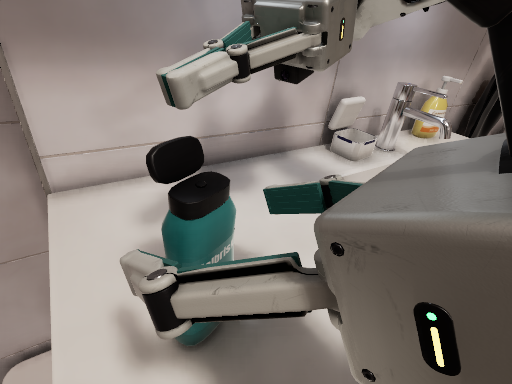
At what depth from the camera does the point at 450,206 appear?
2.45 inches

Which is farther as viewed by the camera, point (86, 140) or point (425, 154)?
point (86, 140)

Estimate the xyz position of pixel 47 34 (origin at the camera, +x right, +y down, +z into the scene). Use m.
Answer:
(-0.249, -0.188, 0.336)

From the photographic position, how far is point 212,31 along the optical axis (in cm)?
43.3

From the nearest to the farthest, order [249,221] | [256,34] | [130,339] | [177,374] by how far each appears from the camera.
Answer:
[177,374]
[130,339]
[256,34]
[249,221]

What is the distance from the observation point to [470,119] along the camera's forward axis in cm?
98.9

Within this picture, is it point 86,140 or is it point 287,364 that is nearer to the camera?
point 287,364

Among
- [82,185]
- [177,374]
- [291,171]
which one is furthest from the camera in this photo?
[291,171]

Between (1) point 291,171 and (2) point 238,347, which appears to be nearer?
(2) point 238,347

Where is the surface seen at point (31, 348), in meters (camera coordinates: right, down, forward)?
(-0.594, 0.414, 0.744)

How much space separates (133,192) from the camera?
0.448 m

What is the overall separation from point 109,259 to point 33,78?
0.245 meters

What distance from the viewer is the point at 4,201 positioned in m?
0.543

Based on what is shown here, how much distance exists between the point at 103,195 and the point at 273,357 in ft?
1.120

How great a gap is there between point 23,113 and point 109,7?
17.4 centimetres

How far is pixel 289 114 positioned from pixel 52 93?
0.410m

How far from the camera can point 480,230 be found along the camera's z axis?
5.4 centimetres

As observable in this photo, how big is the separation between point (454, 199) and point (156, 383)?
0.255 meters

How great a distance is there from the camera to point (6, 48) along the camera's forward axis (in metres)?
0.324

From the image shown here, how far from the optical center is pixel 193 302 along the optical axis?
0.110m

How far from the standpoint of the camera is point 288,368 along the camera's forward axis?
245 millimetres

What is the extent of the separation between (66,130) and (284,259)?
1.374 feet

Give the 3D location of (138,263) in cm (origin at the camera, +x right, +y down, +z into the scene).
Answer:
(-6.1, 3.7, 14.6)
